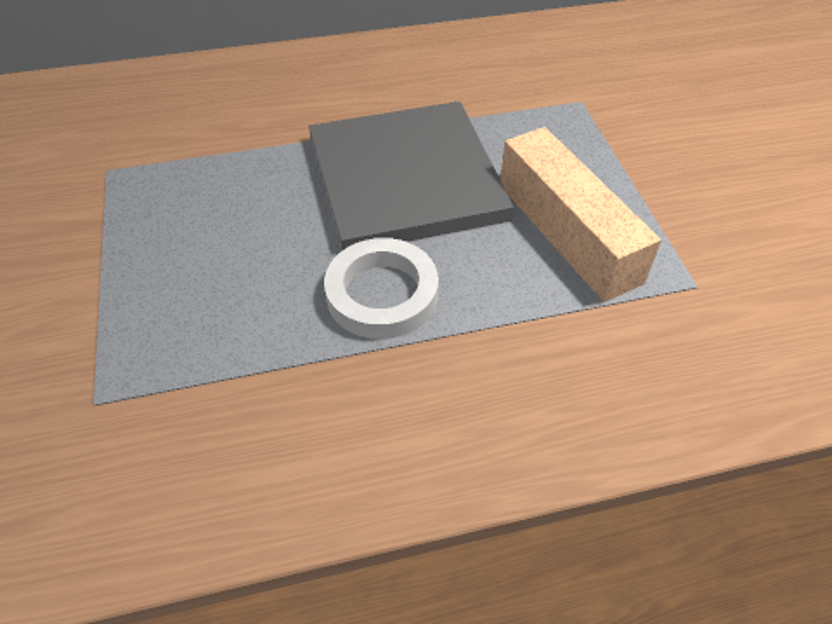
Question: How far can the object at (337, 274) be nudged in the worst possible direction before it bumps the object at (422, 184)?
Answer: ~0.8 cm

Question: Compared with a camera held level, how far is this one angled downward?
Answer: ~52 degrees

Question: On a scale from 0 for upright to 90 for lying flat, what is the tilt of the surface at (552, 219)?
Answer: ~0 degrees

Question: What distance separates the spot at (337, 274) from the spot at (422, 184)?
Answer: ~16.0 cm

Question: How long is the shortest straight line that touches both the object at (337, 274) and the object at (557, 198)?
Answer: ~13.7 cm

